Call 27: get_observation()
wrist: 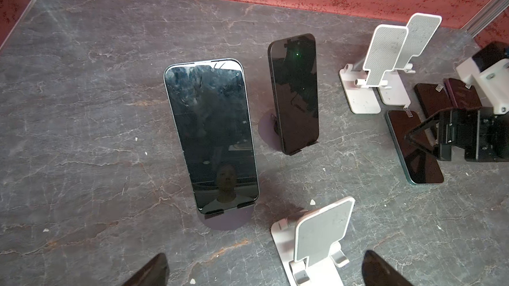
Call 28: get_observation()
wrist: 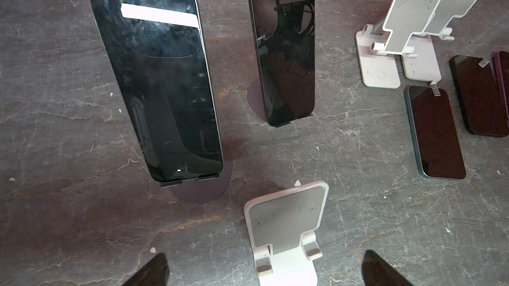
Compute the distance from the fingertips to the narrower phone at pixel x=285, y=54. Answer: Close to 0.20 m.
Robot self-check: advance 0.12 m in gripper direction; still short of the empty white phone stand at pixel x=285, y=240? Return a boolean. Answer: False
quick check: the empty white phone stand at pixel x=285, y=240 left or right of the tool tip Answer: Right for the empty white phone stand at pixel x=285, y=240.
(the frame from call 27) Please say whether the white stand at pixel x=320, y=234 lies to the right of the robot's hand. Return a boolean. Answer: True
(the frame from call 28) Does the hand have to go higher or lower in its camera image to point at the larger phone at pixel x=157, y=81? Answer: It has to go up to point at the larger phone at pixel x=157, y=81.
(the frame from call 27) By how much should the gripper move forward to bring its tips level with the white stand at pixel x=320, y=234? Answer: Approx. 0.08 m.
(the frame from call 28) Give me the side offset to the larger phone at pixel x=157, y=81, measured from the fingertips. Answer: Something like 0.08 m to the left.
